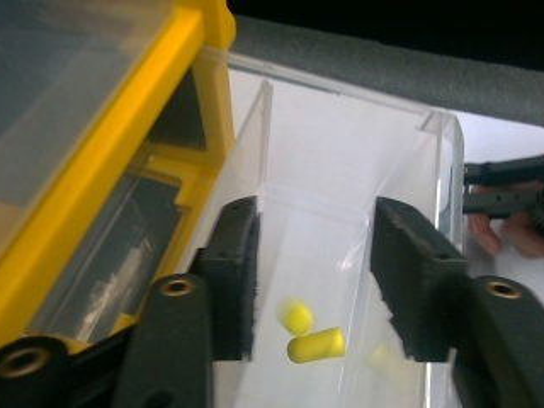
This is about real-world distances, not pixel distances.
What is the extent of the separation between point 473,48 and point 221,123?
4.563 ft

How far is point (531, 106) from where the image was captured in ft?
4.106

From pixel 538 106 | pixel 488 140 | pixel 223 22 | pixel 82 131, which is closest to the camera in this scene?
pixel 82 131

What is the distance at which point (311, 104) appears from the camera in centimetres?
15.4

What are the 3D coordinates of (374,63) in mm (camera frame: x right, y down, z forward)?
(378, -515, 1339)

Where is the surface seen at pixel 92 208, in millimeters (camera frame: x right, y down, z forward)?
(-47, 1, 99)

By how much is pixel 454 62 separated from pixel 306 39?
1.831ft

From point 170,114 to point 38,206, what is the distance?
0.351ft

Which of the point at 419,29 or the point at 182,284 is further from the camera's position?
the point at 419,29

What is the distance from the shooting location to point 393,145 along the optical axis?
159 mm

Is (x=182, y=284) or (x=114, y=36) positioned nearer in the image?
(x=182, y=284)

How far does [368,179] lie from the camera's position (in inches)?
7.28

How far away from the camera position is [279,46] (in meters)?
1.387

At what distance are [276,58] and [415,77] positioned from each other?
508mm

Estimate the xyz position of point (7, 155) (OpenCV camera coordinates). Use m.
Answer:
(-0.055, -0.010, 0.077)

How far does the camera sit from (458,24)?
1203mm

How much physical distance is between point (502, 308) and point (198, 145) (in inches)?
6.67

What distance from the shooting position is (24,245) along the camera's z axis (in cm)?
8.4

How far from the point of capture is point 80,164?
0.319 feet

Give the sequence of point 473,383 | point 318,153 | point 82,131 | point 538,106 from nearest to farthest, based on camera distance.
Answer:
point 473,383 < point 82,131 < point 318,153 < point 538,106

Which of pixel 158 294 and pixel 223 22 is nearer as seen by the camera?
pixel 158 294

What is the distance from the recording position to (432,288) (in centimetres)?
7.3
